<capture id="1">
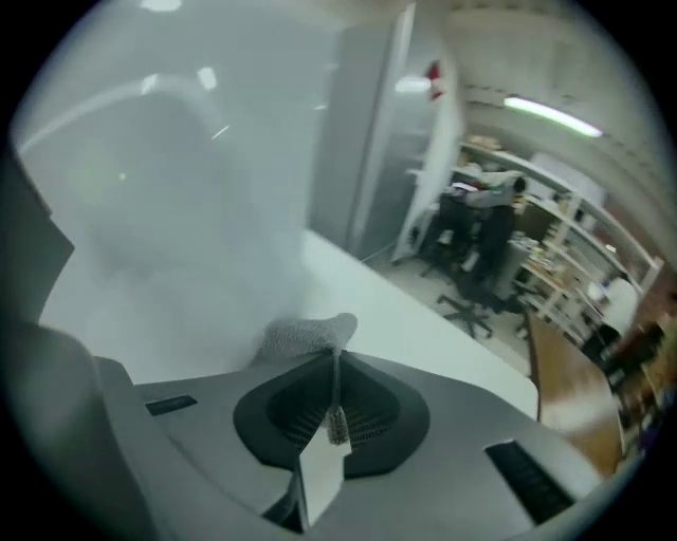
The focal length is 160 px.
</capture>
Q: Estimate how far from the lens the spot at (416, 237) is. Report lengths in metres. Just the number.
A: 1.25
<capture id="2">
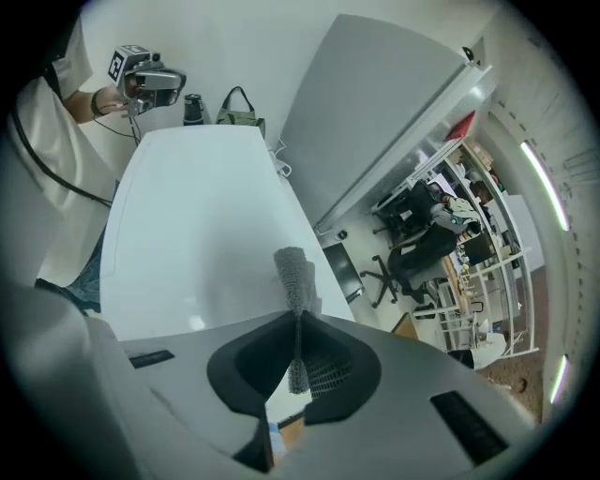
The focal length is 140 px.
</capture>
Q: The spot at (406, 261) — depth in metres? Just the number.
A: 1.23
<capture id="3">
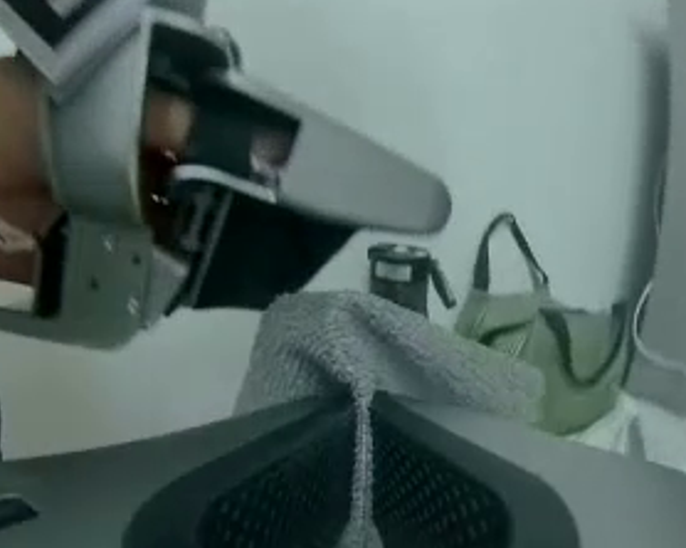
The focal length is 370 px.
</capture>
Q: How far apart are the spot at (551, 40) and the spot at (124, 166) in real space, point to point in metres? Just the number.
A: 0.74
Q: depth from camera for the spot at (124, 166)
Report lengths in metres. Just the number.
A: 0.10
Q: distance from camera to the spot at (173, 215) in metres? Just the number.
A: 0.14
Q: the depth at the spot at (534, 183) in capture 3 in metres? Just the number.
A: 0.61
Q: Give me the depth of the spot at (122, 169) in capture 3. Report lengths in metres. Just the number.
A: 0.10
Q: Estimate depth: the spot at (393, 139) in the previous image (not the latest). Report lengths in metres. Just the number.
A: 0.37
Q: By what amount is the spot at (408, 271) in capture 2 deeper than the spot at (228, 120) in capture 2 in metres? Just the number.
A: 0.68
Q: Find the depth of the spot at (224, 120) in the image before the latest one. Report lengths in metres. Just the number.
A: 0.51
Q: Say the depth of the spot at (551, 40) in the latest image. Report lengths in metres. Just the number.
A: 0.54
